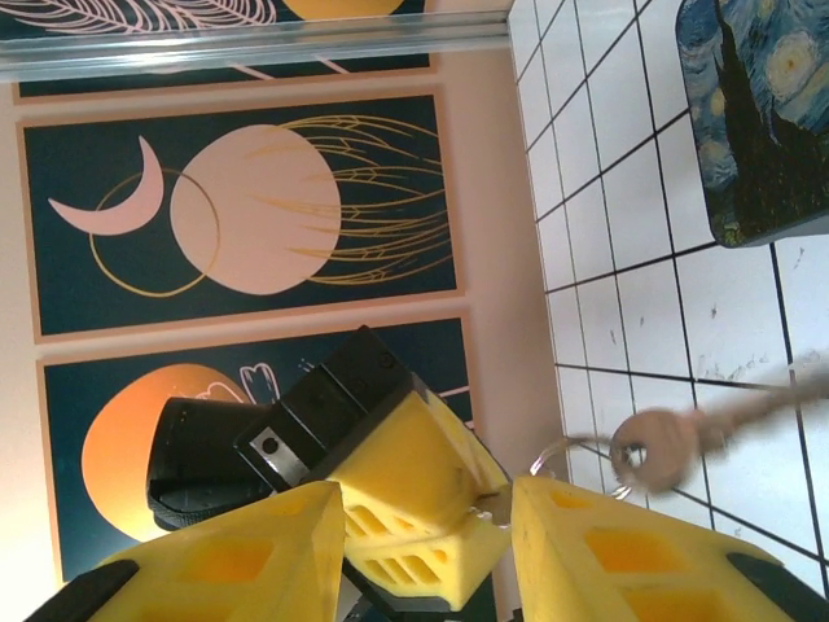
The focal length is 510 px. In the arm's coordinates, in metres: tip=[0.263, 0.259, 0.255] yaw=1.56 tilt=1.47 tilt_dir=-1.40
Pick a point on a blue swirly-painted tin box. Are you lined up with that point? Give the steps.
Blue swirly-painted tin box: pixel (764, 117)
Where the gripper would land, going straight down: right of the image
Gap right in the image ~ -0.146 m
Gap up in the image ~ 0.019 m
Image right, in the arm's axes = (cos(yaw), sin(yaw)) = (cos(1.56), sin(1.56)) = (0.011, 1.000)
Image up, in the arm's axes = (-sin(yaw), cos(yaw)) = (-1.000, 0.011)
Move = gap right * image right + gap up * image up = -0.146 * (0.011, 1.000) + 0.019 * (-1.000, 0.011) = (-0.021, -0.146) m
New position = tip + move = (0.263, 0.259) + (-0.021, -0.146) = (0.242, 0.113) m
Distance to move = sqrt((-0.021)**2 + (-0.146)**2) = 0.148 m
Lined up (within 0.02 m)? 0.148 >= 0.02, so no
